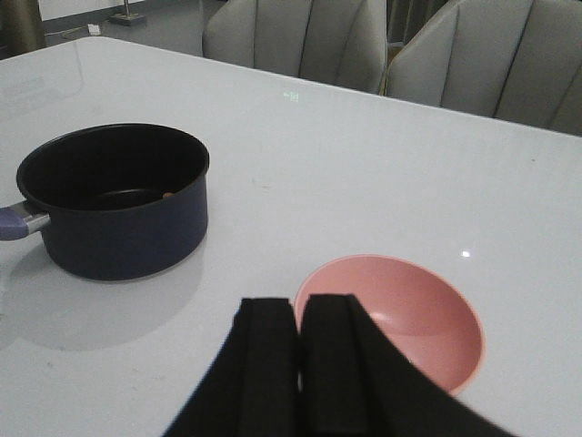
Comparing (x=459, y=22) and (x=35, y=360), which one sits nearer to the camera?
(x=35, y=360)

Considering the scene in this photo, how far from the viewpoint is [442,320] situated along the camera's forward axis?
0.356 meters

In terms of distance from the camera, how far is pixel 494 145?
27.75 inches

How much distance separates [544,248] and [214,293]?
36.3 centimetres

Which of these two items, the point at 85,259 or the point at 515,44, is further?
the point at 515,44

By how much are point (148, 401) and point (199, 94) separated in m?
0.609

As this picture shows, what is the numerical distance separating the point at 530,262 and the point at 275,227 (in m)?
0.274

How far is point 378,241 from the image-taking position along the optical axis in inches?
19.27

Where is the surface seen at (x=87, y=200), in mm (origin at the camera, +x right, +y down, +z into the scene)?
(-224, -8, 503)

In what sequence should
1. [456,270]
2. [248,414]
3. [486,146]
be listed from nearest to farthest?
[248,414] → [456,270] → [486,146]

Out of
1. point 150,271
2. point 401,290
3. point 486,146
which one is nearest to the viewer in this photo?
point 401,290

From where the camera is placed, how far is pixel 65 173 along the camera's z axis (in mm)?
469

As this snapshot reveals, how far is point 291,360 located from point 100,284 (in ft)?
1.217

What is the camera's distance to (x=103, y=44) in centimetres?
103.3

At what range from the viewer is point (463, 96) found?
1.042 metres

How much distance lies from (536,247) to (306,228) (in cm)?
25.5

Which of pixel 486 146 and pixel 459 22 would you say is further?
pixel 459 22

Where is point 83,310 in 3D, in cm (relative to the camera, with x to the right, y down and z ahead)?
(-17.5, 8.8, 38.6)

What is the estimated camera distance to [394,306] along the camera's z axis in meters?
0.378

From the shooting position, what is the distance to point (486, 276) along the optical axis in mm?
454

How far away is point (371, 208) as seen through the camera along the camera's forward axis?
1.779 ft

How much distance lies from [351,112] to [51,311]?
569 millimetres

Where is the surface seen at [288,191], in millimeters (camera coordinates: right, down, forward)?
(0, -21, 562)
